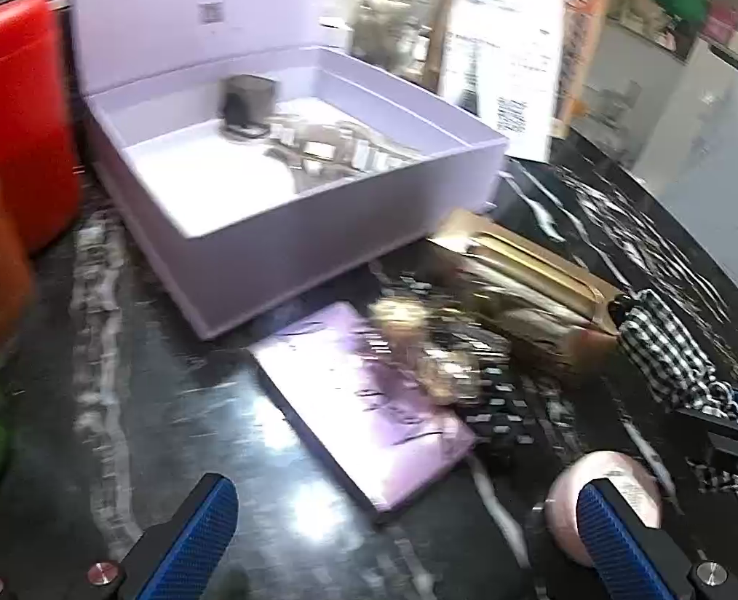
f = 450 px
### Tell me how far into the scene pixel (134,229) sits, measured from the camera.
I'd say 24.4 centimetres.

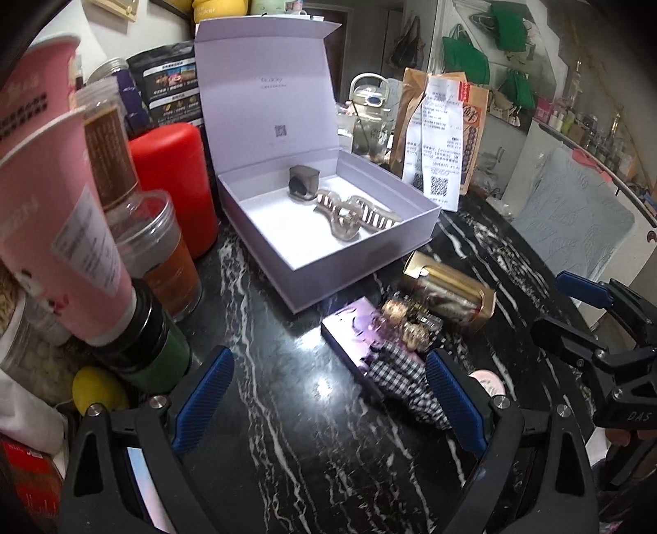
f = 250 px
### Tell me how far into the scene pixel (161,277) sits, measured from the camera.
I'd say 17.8 centimetres.

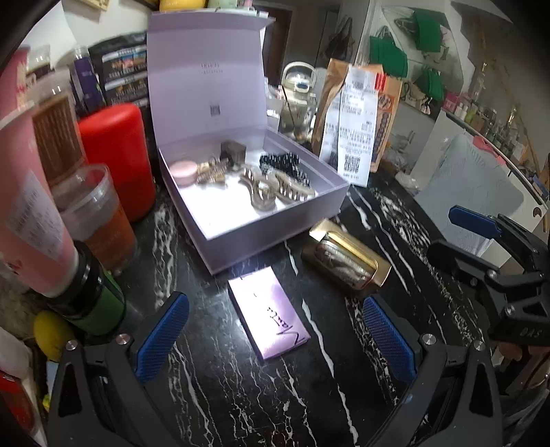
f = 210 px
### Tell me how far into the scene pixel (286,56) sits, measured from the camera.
I'd say 273.9 centimetres.

